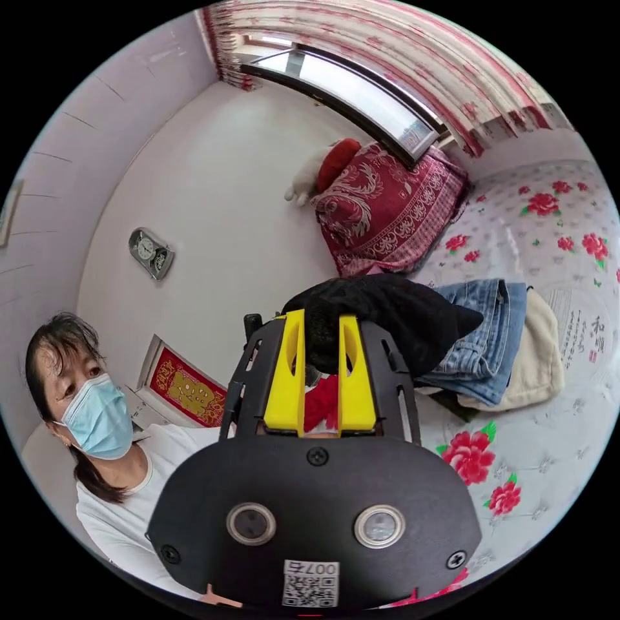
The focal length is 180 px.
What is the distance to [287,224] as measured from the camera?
1.301m

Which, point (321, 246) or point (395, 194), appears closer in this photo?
point (395, 194)

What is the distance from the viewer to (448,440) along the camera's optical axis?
12.68 inches

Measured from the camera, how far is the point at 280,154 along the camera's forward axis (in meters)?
1.111

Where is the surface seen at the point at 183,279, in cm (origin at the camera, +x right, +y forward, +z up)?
(-110.3, 132.6, 31.9)

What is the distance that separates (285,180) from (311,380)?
1.460 metres

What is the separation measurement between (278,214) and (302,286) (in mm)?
599

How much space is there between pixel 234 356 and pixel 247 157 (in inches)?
68.94

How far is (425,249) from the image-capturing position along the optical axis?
2.870ft

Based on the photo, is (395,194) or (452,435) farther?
(395,194)

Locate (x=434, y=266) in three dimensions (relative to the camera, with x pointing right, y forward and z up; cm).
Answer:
(66.0, 81.6, 26.6)

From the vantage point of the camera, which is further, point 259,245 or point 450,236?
point 259,245

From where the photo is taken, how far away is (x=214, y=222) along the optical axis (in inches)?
48.14

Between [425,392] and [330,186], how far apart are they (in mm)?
1101

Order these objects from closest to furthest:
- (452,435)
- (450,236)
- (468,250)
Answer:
(452,435)
(468,250)
(450,236)

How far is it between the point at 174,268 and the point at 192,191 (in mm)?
678

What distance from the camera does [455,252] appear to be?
2.369 ft

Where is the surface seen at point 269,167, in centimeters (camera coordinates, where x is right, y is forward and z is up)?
(-32.7, 113.9, 118.2)

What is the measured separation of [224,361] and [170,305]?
74.6cm

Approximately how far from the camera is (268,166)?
113.7 cm

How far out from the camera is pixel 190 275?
1.326m

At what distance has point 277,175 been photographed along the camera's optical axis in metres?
1.168

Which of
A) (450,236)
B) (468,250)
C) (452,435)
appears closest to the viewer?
(452,435)
